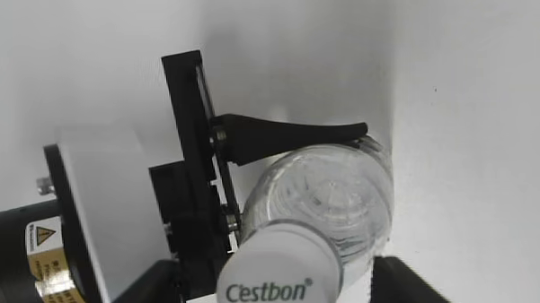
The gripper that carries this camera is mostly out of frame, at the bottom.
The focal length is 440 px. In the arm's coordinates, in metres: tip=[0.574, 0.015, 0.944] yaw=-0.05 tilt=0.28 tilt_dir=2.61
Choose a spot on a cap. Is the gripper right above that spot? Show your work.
Cap: pixel (278, 301)
Spot straight below the gripper: (276, 291)
Error right in the image ≈ 0.003 m
Error up in the image ≈ 0.001 m
Image right, in the arm's axes = (cos(yaw), sin(yaw)) = (cos(-0.05), sin(-0.05)) = (0.999, -0.050)
Image up, in the arm's axes = (-sin(yaw), cos(yaw)) = (0.050, 0.999)
Move = error right * image right + error up * image up = 0.003 * (0.999, -0.050) + 0.001 * (0.050, 0.999) = (0.003, 0.001) m
Target = tip + move = (0.574, 0.015) + (0.003, 0.001) = (0.577, 0.016) m
Distance to move = sqrt(0.003^2 + 0.001^2) = 0.003 m
Lined up (within 0.02 m)? 0.003 < 0.02, so yes
